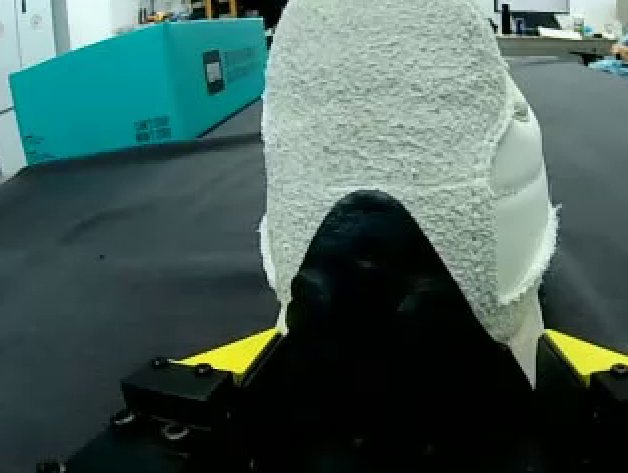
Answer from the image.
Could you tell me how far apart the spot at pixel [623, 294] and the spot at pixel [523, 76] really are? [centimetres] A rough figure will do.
approx. 61 cm
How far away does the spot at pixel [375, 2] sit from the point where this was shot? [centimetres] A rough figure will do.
approx. 7 cm
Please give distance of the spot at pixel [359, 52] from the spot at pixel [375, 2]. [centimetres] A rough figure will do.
approx. 1 cm
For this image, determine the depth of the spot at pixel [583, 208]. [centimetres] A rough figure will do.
approx. 20 cm
